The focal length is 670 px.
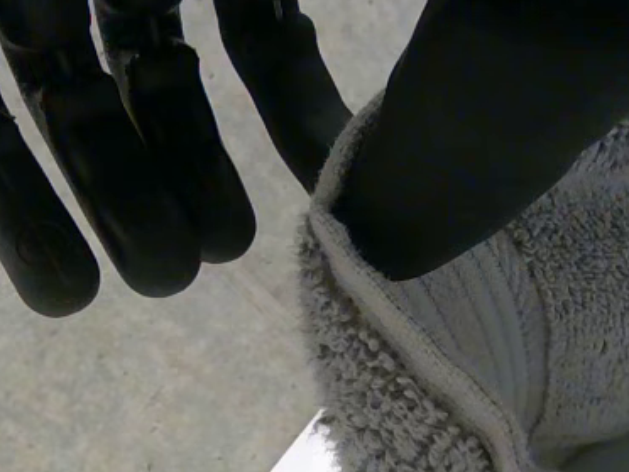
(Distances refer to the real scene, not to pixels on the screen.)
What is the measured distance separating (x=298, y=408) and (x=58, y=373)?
25.4cm

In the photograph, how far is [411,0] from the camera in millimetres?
856

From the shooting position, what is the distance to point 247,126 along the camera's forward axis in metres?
0.745

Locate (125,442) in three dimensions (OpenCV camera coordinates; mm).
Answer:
(-187, 205, 630)

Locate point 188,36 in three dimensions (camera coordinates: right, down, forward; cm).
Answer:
(-14.0, -21.8, 74.1)

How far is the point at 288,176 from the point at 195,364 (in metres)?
0.233

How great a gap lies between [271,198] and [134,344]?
219 millimetres

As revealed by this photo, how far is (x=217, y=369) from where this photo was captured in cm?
67.9

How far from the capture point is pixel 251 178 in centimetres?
73.5

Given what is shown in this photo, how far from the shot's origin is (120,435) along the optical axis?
0.630m

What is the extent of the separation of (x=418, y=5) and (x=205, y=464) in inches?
23.61

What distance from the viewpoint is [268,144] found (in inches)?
29.51

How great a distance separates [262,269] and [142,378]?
0.173m

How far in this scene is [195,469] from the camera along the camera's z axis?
0.650 m

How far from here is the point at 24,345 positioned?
24.13 inches

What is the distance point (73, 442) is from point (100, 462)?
34mm

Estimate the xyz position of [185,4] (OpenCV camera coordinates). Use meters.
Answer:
(-0.144, -0.255, 0.747)

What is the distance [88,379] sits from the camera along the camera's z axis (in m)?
0.629

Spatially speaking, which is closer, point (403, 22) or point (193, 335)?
point (193, 335)
